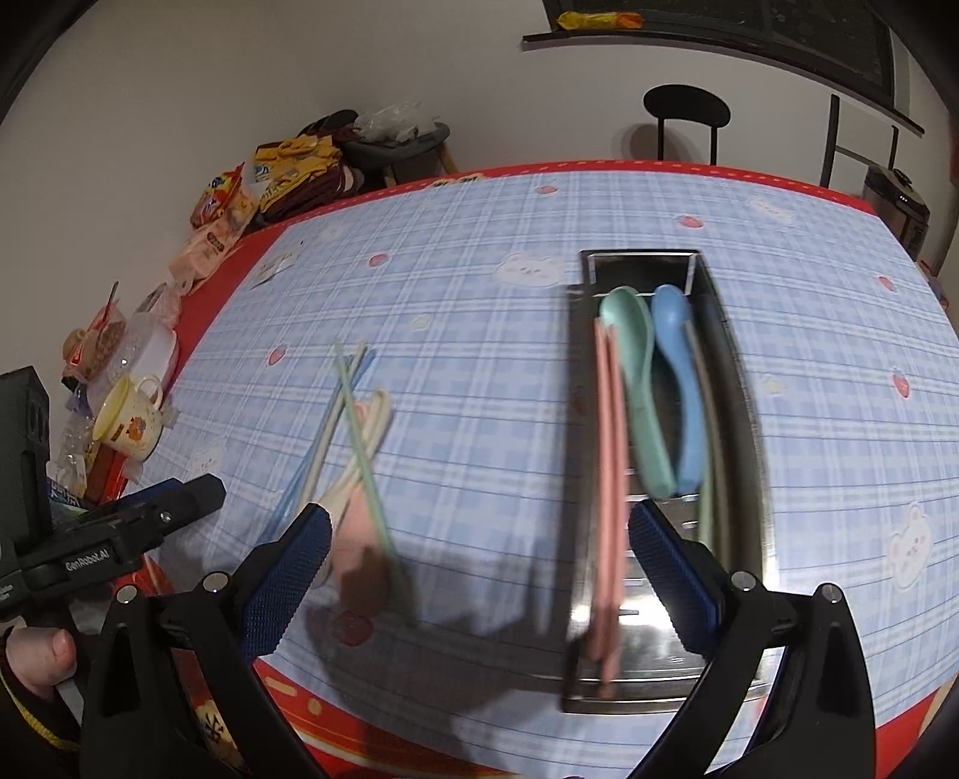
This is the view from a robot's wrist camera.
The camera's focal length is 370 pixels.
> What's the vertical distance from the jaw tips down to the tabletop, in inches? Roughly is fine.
Approx. 3 in.
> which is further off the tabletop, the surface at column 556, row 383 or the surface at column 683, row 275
The surface at column 683, row 275.
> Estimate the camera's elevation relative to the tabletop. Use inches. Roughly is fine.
Approx. 8 in.
